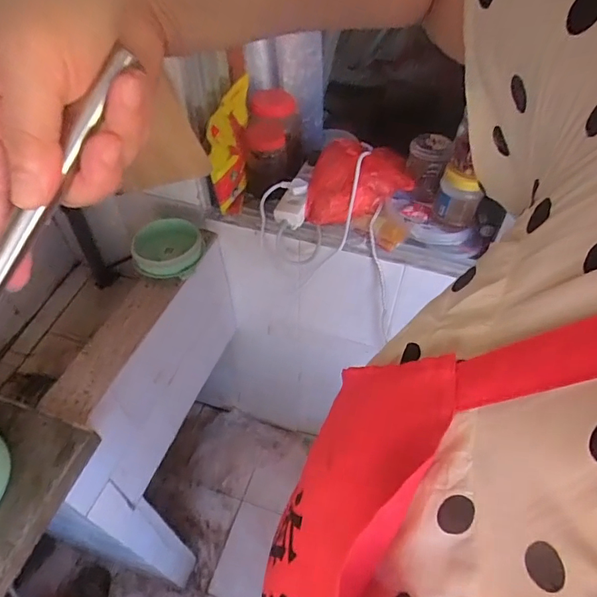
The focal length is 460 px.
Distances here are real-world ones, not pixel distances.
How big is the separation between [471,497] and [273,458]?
4.346 feet

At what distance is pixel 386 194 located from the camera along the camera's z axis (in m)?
0.86

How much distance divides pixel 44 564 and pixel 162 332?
0.92 metres

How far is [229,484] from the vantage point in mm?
1423

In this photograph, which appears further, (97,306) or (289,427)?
(289,427)

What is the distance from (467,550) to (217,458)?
1357mm

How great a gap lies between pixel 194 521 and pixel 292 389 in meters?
0.50

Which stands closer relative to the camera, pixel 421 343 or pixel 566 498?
pixel 566 498

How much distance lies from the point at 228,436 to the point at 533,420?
1.40 meters

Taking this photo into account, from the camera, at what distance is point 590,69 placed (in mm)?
200

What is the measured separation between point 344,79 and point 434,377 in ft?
5.74

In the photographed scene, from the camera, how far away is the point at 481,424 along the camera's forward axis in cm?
21.4

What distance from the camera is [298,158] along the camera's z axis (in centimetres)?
89.0

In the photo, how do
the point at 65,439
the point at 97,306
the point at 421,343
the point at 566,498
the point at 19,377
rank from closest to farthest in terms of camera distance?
1. the point at 566,498
2. the point at 421,343
3. the point at 65,439
4. the point at 19,377
5. the point at 97,306

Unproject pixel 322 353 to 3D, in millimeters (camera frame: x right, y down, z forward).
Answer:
(59, 135, 1127)

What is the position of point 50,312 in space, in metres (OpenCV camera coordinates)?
(-0.590, 0.032, 1.102)

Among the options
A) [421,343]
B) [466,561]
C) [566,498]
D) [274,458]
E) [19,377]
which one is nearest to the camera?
[566,498]

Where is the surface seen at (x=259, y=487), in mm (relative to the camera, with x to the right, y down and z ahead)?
(-117, 569, 1389)

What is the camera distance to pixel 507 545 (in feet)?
0.64

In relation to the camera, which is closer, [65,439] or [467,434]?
[467,434]

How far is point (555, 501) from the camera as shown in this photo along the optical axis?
0.18 metres

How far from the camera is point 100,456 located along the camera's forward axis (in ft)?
2.45

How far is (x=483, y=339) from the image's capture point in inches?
9.21
